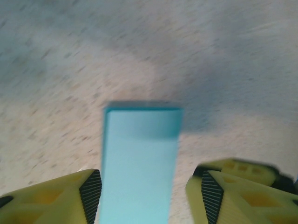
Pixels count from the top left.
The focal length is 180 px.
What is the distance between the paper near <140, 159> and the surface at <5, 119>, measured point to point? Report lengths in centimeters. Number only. 12.6
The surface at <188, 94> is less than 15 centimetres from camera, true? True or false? False.
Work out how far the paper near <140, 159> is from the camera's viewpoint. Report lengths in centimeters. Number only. 19.9
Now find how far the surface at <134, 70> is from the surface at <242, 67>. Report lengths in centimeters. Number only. 18.7
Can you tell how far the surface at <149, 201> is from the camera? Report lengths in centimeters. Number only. 21.8
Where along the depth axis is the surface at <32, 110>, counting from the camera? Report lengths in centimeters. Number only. 13.4
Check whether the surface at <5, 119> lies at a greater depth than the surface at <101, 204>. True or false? False.
